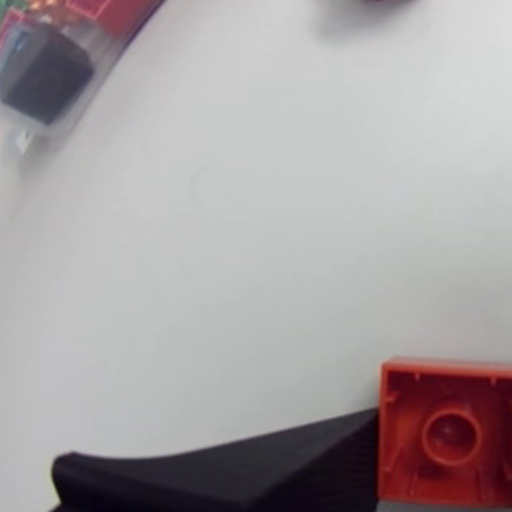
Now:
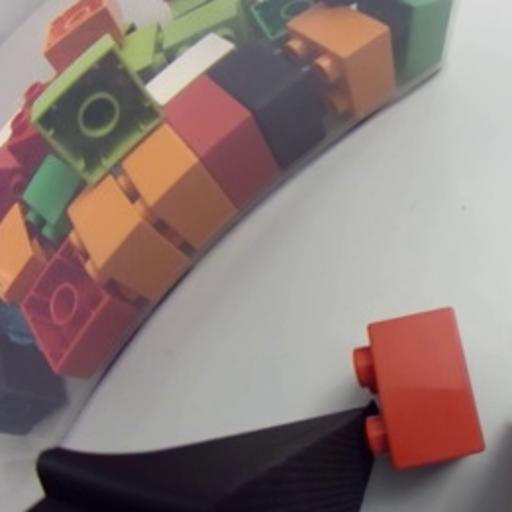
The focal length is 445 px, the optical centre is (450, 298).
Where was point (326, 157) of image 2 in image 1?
out of view
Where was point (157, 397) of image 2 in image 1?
[176, 29]
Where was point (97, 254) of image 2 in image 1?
out of view
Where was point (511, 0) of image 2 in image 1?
out of view
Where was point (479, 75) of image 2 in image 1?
out of view
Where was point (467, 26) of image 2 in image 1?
out of view
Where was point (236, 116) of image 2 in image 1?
out of view
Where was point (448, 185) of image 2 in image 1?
out of view
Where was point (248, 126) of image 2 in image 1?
out of view
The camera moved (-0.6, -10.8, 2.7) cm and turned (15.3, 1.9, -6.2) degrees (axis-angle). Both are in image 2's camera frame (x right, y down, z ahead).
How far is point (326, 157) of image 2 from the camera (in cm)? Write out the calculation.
In image 1: out of view, so can't triangulate
Depth ≈ 14.3 cm
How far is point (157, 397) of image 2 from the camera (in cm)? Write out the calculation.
In image 1: (176, 29)
Lens distortion: too large to triangulate
Depth ≈ 11.6 cm
